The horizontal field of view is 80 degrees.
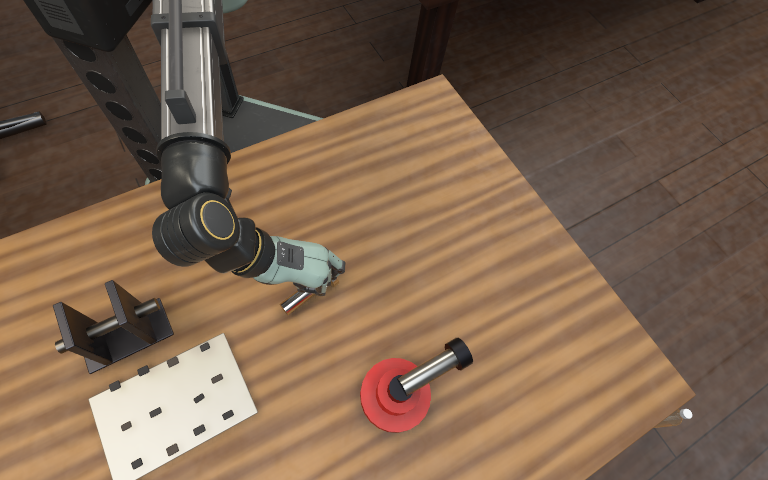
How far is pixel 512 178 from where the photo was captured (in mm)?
928

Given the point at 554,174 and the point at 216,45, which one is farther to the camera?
the point at 554,174

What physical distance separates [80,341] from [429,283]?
535 millimetres

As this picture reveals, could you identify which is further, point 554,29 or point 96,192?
point 554,29

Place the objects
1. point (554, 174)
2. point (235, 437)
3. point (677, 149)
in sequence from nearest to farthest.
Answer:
point (235, 437)
point (554, 174)
point (677, 149)

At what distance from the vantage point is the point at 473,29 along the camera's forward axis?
7.594ft

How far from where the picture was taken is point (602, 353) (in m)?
0.785

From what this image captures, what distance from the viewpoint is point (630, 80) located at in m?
2.258

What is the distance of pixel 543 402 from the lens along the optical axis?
740 millimetres

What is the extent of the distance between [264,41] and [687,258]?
2083mm

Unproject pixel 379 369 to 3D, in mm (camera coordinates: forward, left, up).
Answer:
(718, 7, -205)

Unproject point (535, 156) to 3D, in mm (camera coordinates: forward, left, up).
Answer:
(1998, -666, 367)

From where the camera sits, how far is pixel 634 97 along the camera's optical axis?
2.210 m

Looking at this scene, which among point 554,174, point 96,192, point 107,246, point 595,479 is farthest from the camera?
point 554,174

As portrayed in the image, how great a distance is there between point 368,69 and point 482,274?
5.188ft

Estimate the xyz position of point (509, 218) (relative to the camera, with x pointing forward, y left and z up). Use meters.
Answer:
(0.886, -0.245, 0.042)

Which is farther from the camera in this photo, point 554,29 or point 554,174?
point 554,29

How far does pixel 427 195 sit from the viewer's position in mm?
892

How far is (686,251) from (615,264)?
12.89 inches

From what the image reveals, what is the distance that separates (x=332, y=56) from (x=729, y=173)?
189.5 cm

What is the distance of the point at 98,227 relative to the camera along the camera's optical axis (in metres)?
0.801

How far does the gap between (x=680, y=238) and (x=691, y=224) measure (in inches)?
3.85

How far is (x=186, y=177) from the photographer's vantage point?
1.648ft
